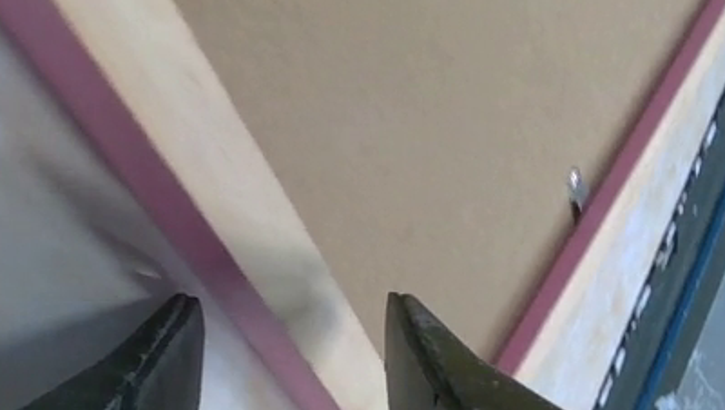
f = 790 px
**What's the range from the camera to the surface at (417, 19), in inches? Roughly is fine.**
Looks like 7 in.

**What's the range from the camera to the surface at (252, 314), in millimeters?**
Its depth is about 152 mm.

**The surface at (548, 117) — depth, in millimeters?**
Somewhere near 243 mm.

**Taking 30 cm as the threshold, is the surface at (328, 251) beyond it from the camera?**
nope

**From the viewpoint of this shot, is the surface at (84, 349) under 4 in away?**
nope

